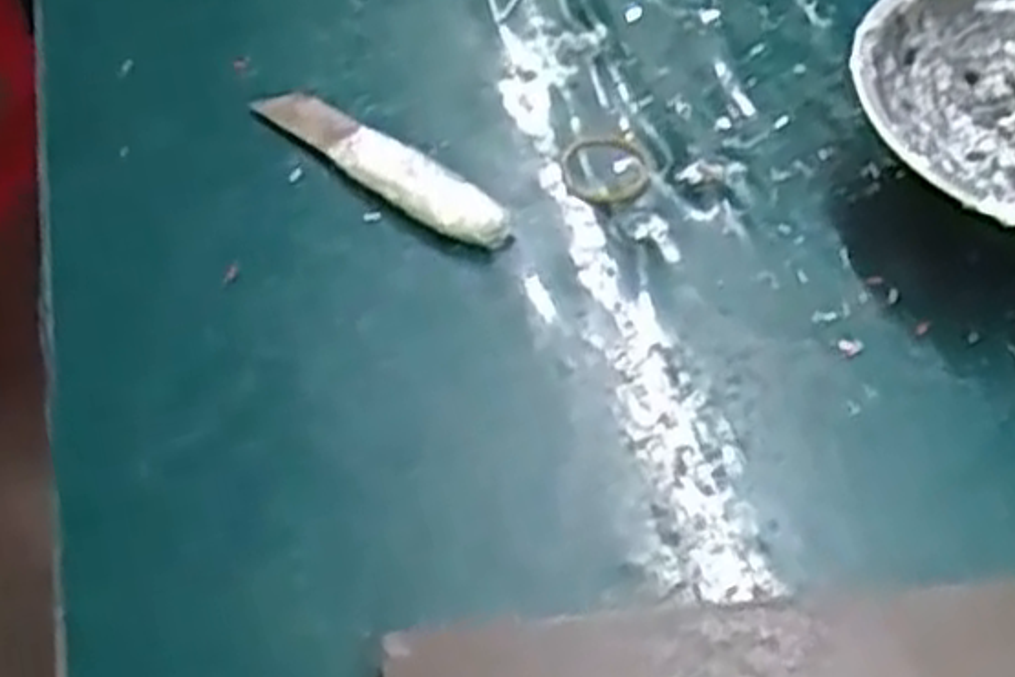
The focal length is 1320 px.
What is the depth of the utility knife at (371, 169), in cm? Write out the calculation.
Edges: (271, 97), (506, 242)
Physical size across the view ≈ 9.0 cm
Size in pixels = √((506 − 271)² + (242 − 97)²) = 276 px
Distance = focal length × physical size / size in pixels = 1320 × 9.0 / 276 = 43.0 cm
